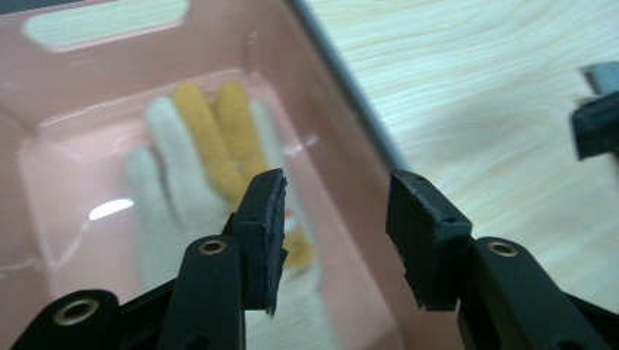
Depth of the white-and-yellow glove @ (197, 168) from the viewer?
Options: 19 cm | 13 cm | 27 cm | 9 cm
19 cm
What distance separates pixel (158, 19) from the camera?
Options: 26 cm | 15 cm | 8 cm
26 cm
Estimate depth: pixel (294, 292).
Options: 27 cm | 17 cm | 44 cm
17 cm
